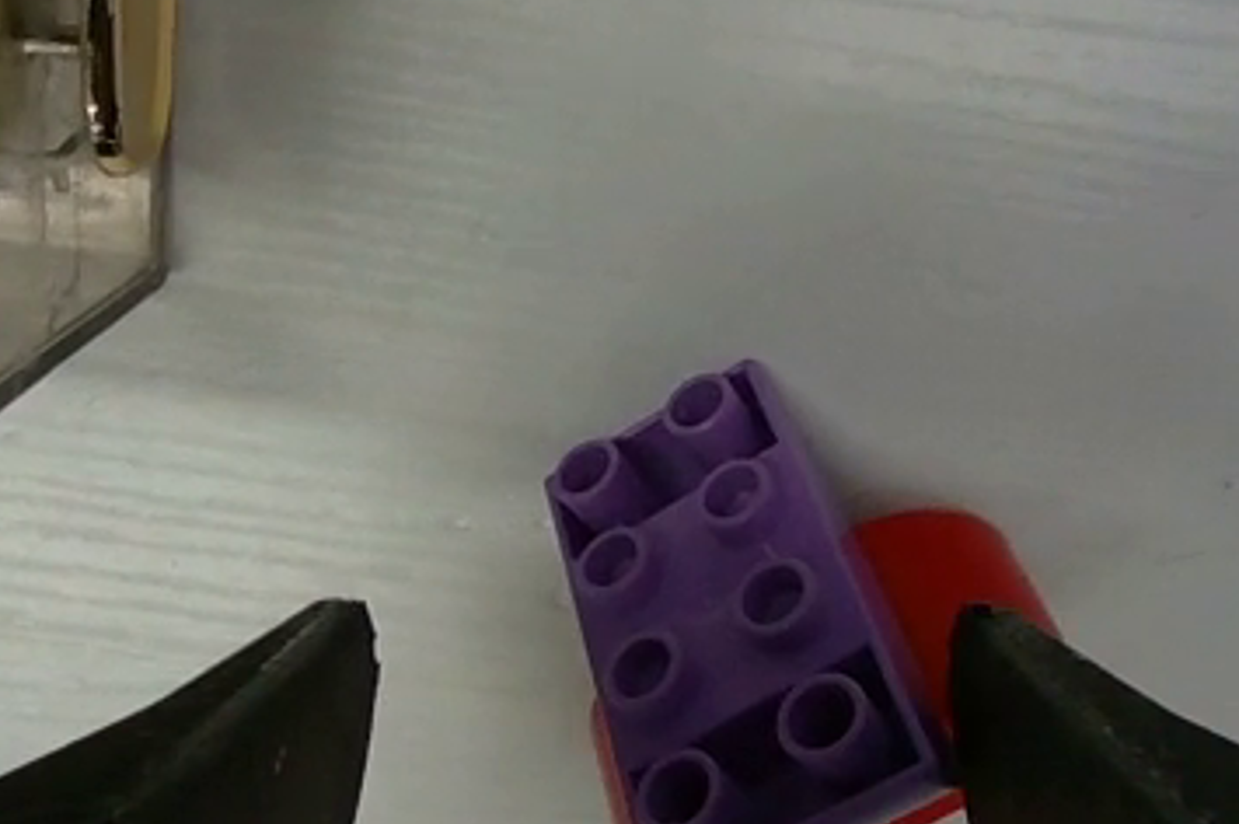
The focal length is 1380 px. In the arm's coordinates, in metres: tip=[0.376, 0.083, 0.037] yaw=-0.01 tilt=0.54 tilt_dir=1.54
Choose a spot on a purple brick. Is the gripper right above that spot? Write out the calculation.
Purple brick: pixel (773, 741)
Where the gripper would land: (654, 633)
Error right in the image ≈ 0.012 m
Error up in the image ≈ -0.006 m
Image right, in the arm's axes = (cos(yaw), sin(yaw)) = (cos(-0.01), sin(-0.01)) = (1.000, -0.010)
Image up, in the arm's axes = (-sin(yaw), cos(yaw)) = (0.010, 1.000)
Move = error right × image right + error up × image up = 0.012 × (1.000, -0.010) + (-0.006) × (0.010, 1.000) = (0.012, -0.006) m
Goal = tip + move = (0.376, 0.083) + (0.012, -0.006) = (0.388, 0.077) m
Distance to move = √(0.012² + (-0.006)²) = 0.013 m
Lined up (within 0.02 m)? 0.013 < 0.02, so yes
